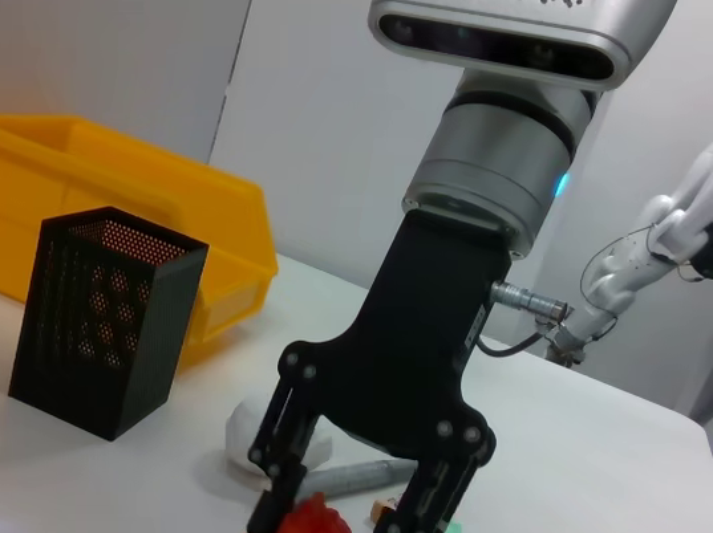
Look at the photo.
the big yellow bin depth (from camera) (inches) = 23.0
the big yellow bin located at (9, 195)–the tall square black pen holder located at (106, 321) distance (inches) = 7.4
the tall square black pen holder_width (inches) = 3.8
depth to the tall square black pen holder (inches) = 17.7
